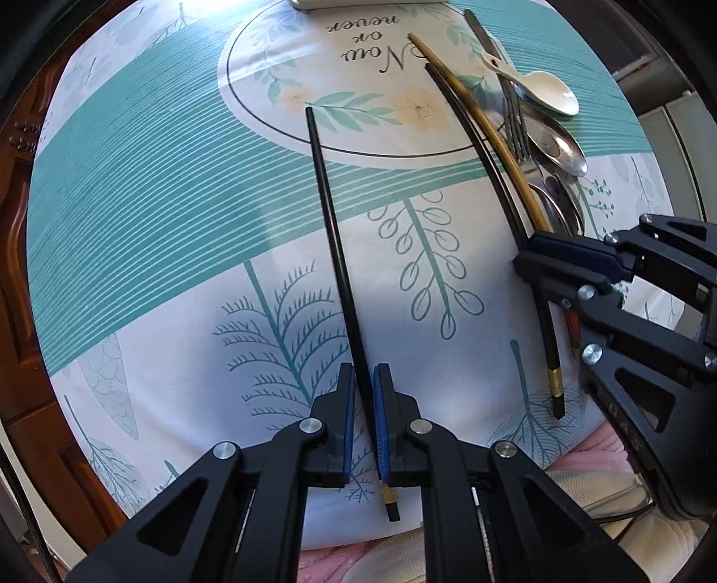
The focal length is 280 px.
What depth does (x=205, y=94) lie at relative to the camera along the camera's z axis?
0.110 meters

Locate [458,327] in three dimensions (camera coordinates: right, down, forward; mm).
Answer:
(50, 12, 129)

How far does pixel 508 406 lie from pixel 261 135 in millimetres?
201

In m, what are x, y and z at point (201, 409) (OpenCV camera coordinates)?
(-0.083, 0.057, 0.124)

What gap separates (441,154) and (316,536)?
0.797 feet

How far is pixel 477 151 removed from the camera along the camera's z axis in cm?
12.3

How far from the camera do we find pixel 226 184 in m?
0.117

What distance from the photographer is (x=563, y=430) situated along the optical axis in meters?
0.141

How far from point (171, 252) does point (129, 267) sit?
0.111ft

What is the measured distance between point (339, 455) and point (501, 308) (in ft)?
0.357

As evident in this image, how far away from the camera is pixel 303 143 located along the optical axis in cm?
11.8

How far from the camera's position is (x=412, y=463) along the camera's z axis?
6.4 cm

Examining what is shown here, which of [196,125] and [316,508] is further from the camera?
[316,508]

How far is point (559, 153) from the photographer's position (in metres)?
0.119

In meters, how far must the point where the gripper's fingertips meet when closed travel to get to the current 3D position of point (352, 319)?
0.028

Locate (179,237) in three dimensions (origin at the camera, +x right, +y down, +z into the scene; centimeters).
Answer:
(-9.0, -3.4, 11.7)

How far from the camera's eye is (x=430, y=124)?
4.74 inches

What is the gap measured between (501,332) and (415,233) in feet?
0.226

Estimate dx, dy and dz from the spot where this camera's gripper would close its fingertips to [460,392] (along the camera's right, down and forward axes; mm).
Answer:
(55, 11, 2)

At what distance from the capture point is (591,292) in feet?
0.276

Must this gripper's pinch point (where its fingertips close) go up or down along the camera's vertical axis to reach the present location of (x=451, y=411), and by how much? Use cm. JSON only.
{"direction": "down", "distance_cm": 2.2}

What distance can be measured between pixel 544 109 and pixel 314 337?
211mm

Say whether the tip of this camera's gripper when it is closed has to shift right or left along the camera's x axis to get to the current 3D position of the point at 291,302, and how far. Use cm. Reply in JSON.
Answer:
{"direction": "left", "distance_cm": 2.9}
